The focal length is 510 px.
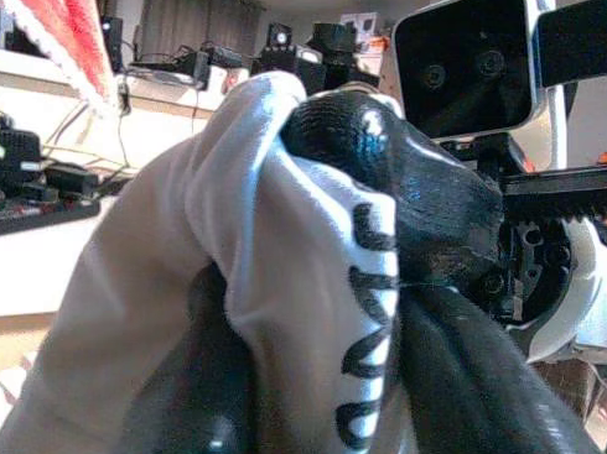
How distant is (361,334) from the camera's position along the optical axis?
0.212ft

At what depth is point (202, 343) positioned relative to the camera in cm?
6.8

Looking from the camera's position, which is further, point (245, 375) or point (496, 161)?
point (496, 161)

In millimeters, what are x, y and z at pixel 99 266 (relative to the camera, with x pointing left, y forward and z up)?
(43, 105, -8)

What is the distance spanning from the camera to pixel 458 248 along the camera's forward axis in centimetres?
9.1

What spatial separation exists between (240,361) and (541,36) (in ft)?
0.418

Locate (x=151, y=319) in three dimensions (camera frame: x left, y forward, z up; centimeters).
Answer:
(3.1, 10.2, -1.9)

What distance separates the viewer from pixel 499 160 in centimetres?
13.6

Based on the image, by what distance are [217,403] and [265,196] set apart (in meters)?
0.027

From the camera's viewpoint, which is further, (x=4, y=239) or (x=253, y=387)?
(x=4, y=239)

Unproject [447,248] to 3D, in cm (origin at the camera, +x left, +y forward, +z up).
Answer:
(-2.5, 8.8, -0.4)

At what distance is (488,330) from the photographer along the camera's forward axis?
2.77 inches

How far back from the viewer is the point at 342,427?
0.068m

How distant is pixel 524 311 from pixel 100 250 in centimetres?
12.5

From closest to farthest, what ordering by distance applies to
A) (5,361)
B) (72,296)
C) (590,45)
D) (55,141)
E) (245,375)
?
(245,375)
(72,296)
(590,45)
(5,361)
(55,141)

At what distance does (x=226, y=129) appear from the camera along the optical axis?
2.97 inches

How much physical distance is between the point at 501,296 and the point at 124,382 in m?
0.105

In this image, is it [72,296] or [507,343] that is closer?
[507,343]

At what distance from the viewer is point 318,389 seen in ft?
0.223

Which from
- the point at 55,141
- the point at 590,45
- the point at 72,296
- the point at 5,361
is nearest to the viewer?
the point at 72,296

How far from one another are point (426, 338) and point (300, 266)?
0.87 inches

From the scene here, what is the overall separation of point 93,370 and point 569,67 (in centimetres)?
14.5

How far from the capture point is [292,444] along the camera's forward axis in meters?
0.072
